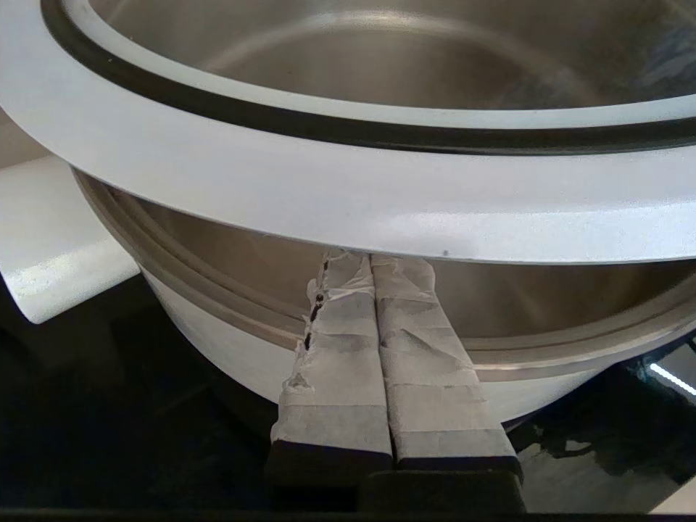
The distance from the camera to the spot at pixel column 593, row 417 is 249 mm.
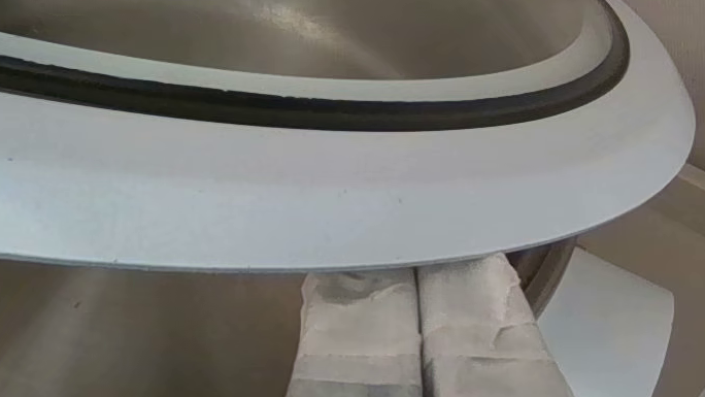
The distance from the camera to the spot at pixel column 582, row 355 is 205 mm.
